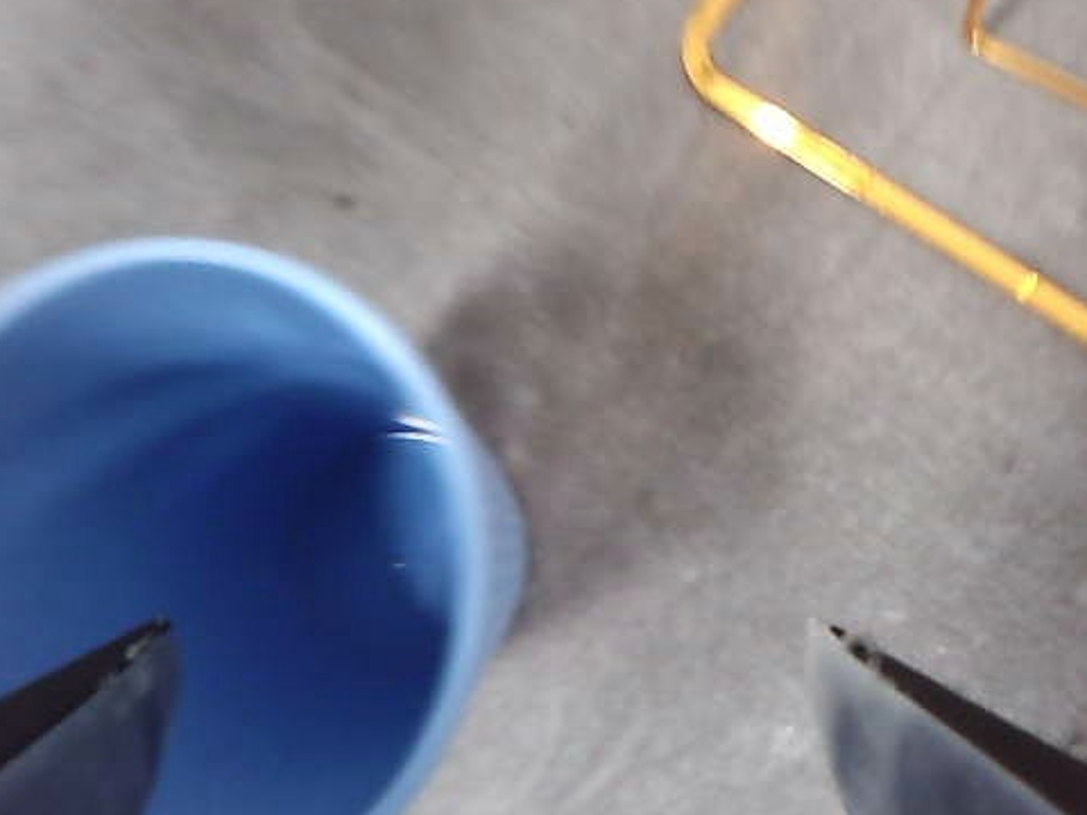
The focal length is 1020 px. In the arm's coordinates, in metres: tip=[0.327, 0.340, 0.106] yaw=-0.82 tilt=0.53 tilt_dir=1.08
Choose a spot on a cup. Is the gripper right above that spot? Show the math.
Cup: pixel (175, 431)
Where the gripper would land: (512, 648)
Offset right in the picture ≈ -0.063 m
Offset up in the picture ≈ 0.034 m
Picture right, in the arm's axes = (cos(yaw), sin(yaw)) = (cos(-0.82), sin(-0.82)) = (0.682, -0.731)
Picture up, in the arm's axes = (-sin(yaw), cos(yaw)) = (0.731, 0.682)
Move = offset right * picture right + offset up * picture up = -0.063 * (0.682, -0.731) + 0.034 * (0.731, 0.682) = (-0.018, 0.069) m
New position = tip + move = (0.327, 0.340) + (-0.018, 0.069) = (0.309, 0.409) m
Length of the move = sqrt((-0.018)^2 + 0.069^2) = 0.071 m
Lined up (within 0.02 m)? 0.071 >= 0.02, so no
